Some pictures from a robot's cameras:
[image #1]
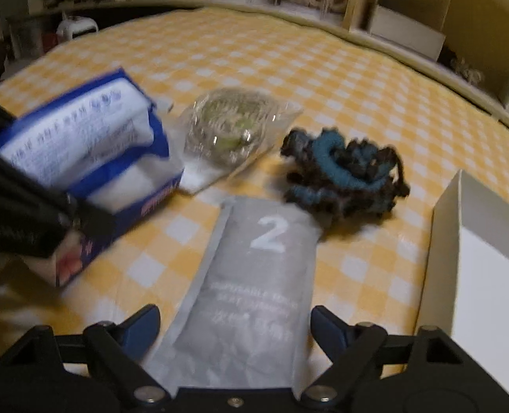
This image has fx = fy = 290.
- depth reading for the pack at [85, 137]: 0.136 metres
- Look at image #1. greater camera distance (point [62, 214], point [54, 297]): point [54, 297]
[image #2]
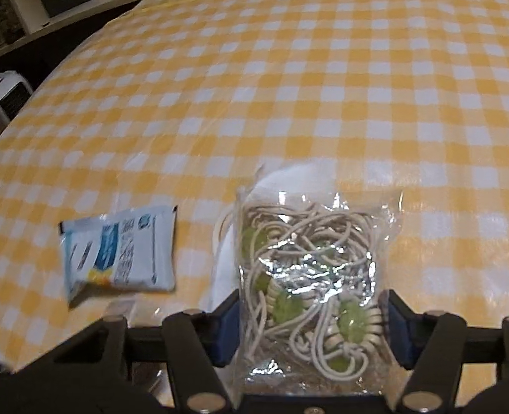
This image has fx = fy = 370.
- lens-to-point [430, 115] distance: 0.259 metres
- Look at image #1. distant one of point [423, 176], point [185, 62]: point [185, 62]
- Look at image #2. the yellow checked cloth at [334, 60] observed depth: 0.320 metres
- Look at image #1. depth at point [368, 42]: 0.500 metres
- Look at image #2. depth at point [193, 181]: 0.279 metres
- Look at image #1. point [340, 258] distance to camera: 0.200 metres
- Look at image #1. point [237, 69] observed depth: 0.354 metres
